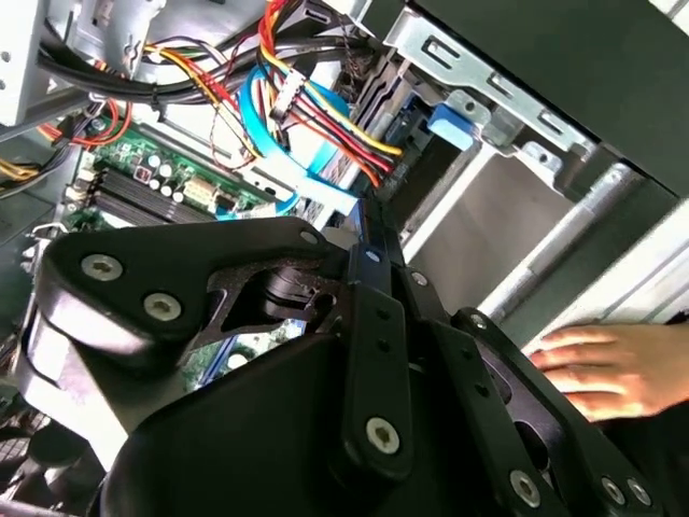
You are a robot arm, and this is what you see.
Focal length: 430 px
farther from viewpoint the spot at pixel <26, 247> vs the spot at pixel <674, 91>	the spot at pixel <26, 247>
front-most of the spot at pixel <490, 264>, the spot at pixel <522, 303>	the spot at pixel <522, 303>
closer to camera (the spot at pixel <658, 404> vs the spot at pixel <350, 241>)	the spot at pixel <350, 241>
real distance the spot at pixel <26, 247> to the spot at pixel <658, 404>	0.533 metres
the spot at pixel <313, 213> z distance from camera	0.208 metres
